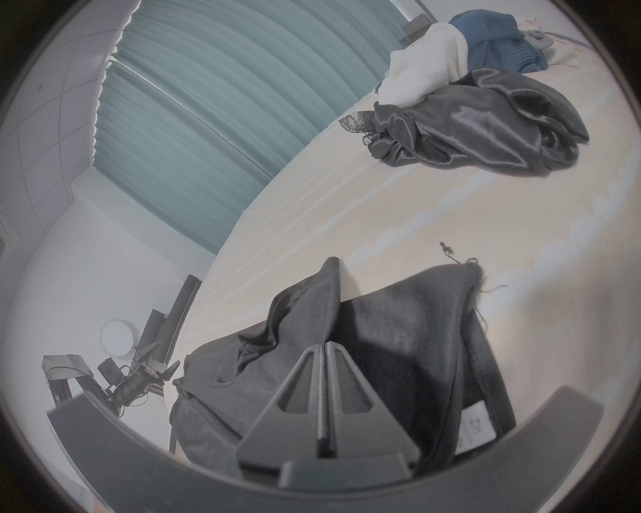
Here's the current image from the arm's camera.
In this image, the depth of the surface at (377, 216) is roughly 0.160 meters.
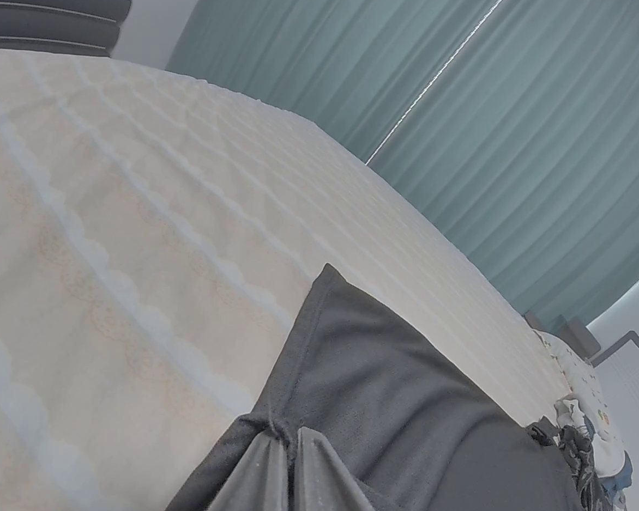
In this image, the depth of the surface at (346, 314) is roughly 0.224 meters.
